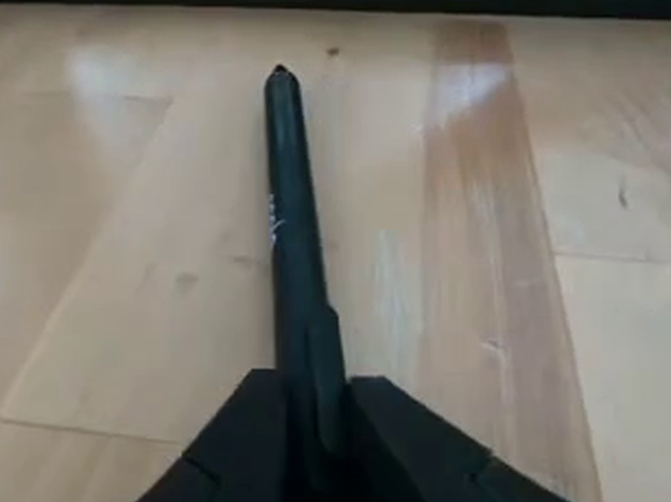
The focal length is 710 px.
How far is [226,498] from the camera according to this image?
64mm

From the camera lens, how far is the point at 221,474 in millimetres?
69

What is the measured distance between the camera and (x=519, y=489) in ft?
0.229

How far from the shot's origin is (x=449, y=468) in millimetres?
74

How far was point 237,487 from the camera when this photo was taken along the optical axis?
0.218 ft

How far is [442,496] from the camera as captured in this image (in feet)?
0.224

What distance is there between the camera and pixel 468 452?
0.078m

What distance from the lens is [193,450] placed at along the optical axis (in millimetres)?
75
